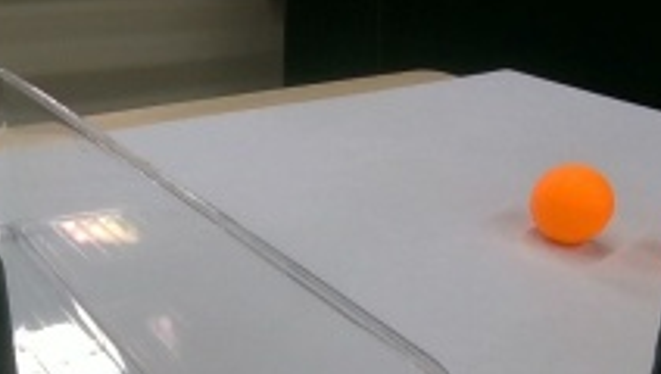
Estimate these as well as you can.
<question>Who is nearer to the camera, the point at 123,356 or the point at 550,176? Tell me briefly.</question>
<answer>Looks like the point at 123,356.</answer>
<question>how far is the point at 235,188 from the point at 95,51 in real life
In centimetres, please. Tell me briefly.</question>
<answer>Roughly 133.1 centimetres.</answer>
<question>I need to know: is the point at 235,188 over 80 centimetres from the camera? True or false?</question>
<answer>false</answer>
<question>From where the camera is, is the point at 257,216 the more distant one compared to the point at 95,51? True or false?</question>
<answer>false</answer>
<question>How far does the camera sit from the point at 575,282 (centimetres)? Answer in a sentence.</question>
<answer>It's roughly 32.7 centimetres from the lens.</answer>
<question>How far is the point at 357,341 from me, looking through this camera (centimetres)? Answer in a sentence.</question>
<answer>It's 13.2 centimetres away.</answer>
